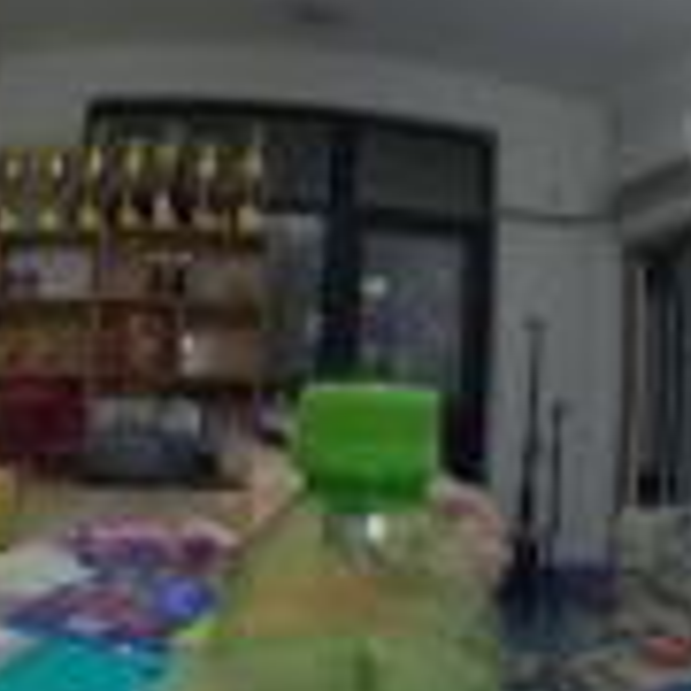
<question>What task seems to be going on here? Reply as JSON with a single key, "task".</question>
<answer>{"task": "holding a bottle up in front of the camera"}</answer>
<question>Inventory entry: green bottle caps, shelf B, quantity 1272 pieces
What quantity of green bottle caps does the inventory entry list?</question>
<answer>The entry lists 1272 pieces.</answer>
<question>Which has the larger distance to the camera, the spot at (11, 610) or the spot at (226, 318)? Tell me briefly.</question>
<answer>The spot at (226, 318) is deeper.</answer>
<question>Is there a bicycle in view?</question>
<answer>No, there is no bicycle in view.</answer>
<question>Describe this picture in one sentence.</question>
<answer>A hand holds a clear bottle with a green cap in front of the camera, in a cluttered room with gold trophies on top of a wooden shelf unit and a dark-framed window behind it.</answer>
<question>How far from the camera would you say the point near (418, 272) is? Tell me briefly.</question>
<answer>It's about 3.67 m away.</answer>
<question>Can you estimate how far the spot at (418, 157) is from the point near (418, 272)? Tell me briefly.</question>
<answer>That's roughly 0.69 m.</answer>
